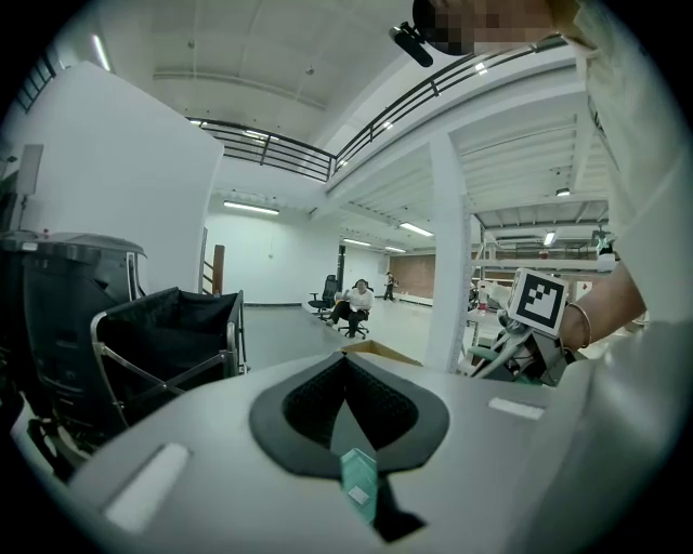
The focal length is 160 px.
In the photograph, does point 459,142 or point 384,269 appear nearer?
point 459,142

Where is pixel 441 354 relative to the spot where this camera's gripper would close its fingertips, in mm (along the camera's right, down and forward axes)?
(763, 605, 1038)

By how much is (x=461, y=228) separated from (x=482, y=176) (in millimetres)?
1737

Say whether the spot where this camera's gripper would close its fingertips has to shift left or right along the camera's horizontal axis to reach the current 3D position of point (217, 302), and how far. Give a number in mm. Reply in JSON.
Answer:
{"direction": "left", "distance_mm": 924}

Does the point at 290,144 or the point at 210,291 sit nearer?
the point at 210,291

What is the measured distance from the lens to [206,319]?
91.0cm

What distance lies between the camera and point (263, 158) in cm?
252.6

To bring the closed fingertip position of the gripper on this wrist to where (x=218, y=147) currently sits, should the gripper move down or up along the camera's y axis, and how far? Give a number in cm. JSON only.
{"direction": "up", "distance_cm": 113.6}

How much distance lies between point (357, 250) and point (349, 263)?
1.774ft

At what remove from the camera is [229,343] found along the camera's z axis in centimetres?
40.2

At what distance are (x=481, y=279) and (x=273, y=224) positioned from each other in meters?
4.213

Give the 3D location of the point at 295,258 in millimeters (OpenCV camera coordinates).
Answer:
(-1341, -415, 4123)

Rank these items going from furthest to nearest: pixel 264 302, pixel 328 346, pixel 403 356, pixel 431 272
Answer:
pixel 431 272
pixel 264 302
pixel 328 346
pixel 403 356

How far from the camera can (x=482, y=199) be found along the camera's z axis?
2.395 m

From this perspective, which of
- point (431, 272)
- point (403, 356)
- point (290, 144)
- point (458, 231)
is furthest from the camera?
point (431, 272)

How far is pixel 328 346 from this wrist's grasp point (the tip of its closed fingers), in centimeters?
218.1

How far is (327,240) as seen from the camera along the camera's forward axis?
459.5cm

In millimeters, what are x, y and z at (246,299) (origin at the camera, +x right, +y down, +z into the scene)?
(-2387, 602, 3513)

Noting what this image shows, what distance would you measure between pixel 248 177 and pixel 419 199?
3.301m

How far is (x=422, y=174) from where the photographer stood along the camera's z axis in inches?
87.28

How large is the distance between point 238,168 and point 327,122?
319.4 centimetres

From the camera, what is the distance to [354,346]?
4.833ft

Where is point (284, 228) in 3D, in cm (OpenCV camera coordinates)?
(-159.5, -115.6, 394.6)

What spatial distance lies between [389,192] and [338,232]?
2180mm

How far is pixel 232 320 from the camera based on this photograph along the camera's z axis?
44.8 centimetres

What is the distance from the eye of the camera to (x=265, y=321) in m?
2.678

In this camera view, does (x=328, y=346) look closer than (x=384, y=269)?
Yes
